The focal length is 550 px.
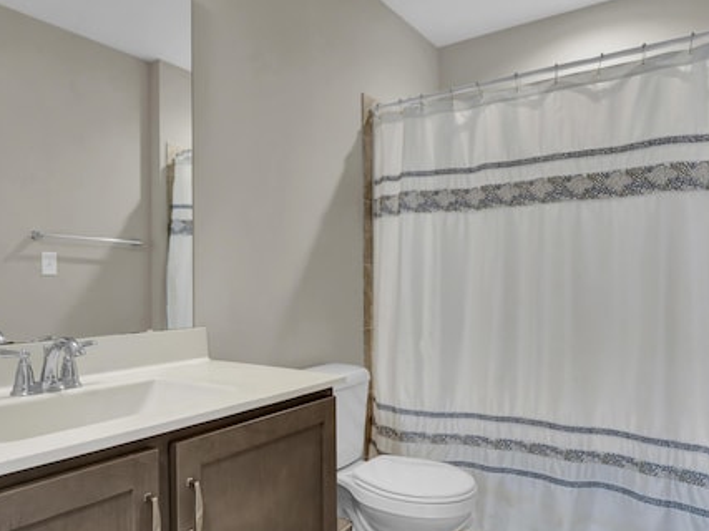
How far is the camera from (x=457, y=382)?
94.1 inches

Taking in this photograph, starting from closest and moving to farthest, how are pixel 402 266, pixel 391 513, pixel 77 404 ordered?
pixel 77 404
pixel 391 513
pixel 402 266

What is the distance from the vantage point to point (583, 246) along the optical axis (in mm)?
2160

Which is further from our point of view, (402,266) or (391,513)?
(402,266)

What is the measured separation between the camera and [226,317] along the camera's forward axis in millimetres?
1874

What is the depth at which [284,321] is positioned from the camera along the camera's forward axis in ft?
7.01

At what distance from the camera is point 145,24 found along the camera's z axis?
5.40 feet

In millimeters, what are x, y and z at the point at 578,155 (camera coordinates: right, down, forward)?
(857, -421, 2172)

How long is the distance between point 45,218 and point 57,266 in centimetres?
13

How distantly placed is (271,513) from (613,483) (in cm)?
148

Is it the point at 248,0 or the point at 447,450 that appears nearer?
the point at 248,0

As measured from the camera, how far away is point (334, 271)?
2.45 m

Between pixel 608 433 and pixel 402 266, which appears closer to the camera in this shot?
pixel 608 433

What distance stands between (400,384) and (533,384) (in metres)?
0.58

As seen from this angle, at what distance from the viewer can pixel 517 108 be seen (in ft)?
7.55

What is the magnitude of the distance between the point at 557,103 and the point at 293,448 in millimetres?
1709

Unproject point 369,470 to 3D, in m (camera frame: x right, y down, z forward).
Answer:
(0.05, 0.77, 2.01)

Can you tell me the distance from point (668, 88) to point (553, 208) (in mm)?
547

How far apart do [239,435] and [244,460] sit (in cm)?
6

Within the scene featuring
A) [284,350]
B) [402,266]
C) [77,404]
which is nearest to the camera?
[77,404]

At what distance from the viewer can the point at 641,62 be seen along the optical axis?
6.78 ft

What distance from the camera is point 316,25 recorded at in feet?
7.72

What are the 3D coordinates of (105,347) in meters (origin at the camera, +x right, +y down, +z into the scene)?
(-0.70, 0.23, 1.49)
